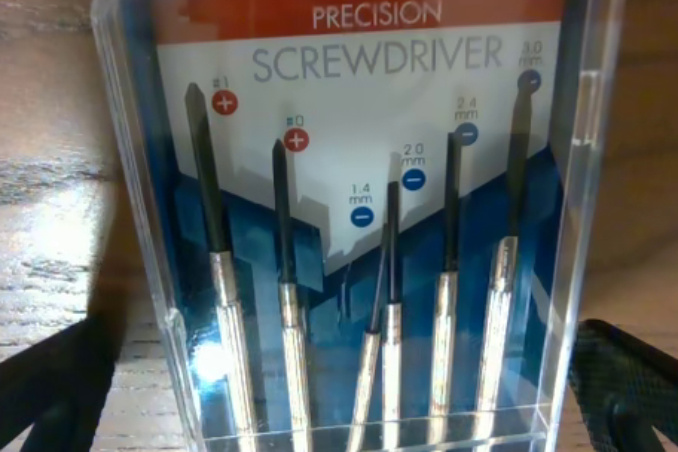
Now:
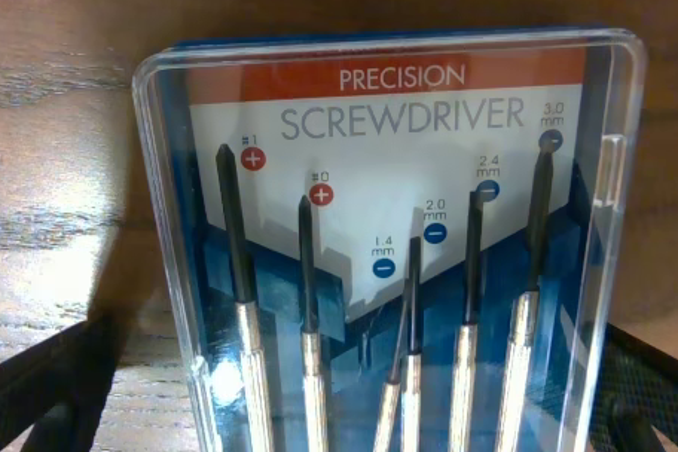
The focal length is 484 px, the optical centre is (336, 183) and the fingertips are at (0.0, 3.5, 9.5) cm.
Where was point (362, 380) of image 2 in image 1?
[342, 333]
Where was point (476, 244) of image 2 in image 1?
[455, 188]
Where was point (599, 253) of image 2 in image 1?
[578, 194]
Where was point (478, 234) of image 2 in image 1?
[456, 178]
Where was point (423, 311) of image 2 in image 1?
[402, 258]
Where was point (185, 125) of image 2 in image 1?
[151, 64]
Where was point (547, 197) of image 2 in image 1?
[526, 140]
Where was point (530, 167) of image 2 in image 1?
[508, 109]
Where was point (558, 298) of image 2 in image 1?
[537, 242]
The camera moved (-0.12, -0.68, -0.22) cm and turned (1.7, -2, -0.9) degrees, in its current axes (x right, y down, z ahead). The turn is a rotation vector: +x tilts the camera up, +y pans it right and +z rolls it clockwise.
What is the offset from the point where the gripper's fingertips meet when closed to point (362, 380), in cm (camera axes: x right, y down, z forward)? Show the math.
Match in image 1: (342, 333)
Lens distortion: small
With the camera's turn undone = (342, 333) rotated by (-1.7, 2, 0.9) degrees = (357, 349)
Parallax in y = 349 - 380 = -31 px
Pixels from centre = 349 - 183 = 166 px
Depth = (focal length · move down - pixels from centre · move ahead) / parallax = (484 · (-0.68) - 166 · (-0.22)) / (-31) = (-329.12 - (-36.52)) / (-31) = -292.6 / (-31) = 9.4 cm
Right of the camera = (x - centre x) · depth / focal length = (362 - 336) · 9.4 / 484 = 0.5 cm
Down from the camera = (y - centre y) · depth / focal length = (380 - 183) · 9.4 / 484 = 3.8 cm
Offset = (right, down, depth) - fingertips = (0.5, 3.8, 9.4) - (0.0, 3.5, 9.5) = (0.5, 0.3, -0.1) cm
If I closed now, would that point be between the fingertips? yes
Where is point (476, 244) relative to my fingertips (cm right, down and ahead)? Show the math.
Match in image 1: (455, 188)
Lens distortion: small
With the camera's turn undone = (455, 188) rotated by (-1.7, 2, 0.9) degrees = (473, 205)
Parallax in y = 205 - 244 = -39 px
Pixels from centre = 205 - 183 = 22 px
Depth = (focal length · move down - pixels from centre · move ahead) / parallax = (484 · (-0.68) - 22 · (-0.22)) / (-39) = (-329.12 - (-4.84)) / (-39) = -324.28 / (-39) = 8.3 cm
Right of the camera = (x - centre x) · depth / focal length = (476 - 336) · 8.3 / 484 = 2.4 cm
Down from the camera = (y - centre y) · depth / focal length = (244 - 183) · 8.3 / 484 = 1.0 cm
Offset = (right, down, depth) - fingertips = (2.4, 1.0, 8.3) - (0.0, 3.5, 9.5) = (2.4, -2.5, -1.2) cm
If I closed now, would that point be between the fingertips? no
